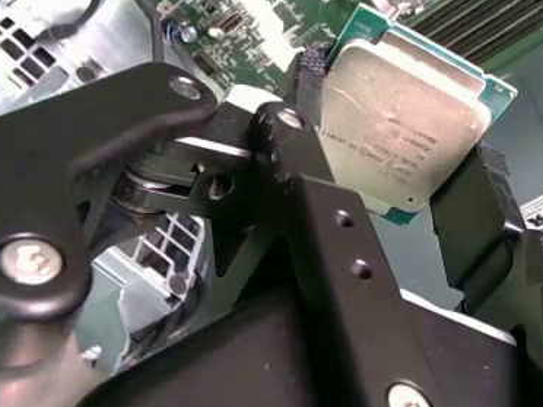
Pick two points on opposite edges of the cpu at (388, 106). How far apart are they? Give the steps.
Real span ≈ 4.5 cm
Edge pixels: (325, 54), (458, 164)
Span in the image = √((458 − 325)² + (164 − 54)²) = 173 px
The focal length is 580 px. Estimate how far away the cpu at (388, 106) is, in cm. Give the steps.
Depth = focal length × real span ÷ span in the image = 580 × 4.5 ÷ 173 = 15.1 cm
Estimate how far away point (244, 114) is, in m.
0.122
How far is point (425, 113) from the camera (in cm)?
14.6
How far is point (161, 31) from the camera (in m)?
0.273
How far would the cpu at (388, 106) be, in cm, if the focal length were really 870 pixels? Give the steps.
Depth = focal length × real span ÷ span in the image = 870 × 4.5 ÷ 173 = 22.6 cm
